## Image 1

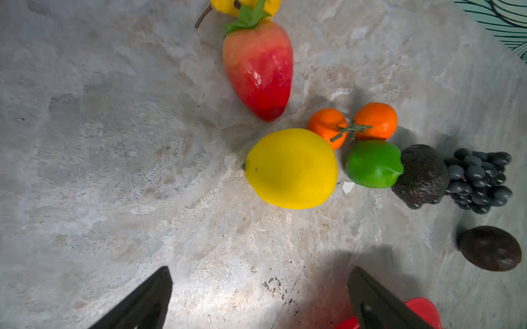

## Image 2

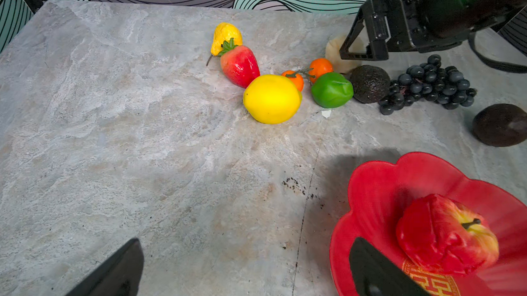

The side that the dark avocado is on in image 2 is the right.
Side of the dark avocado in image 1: right.
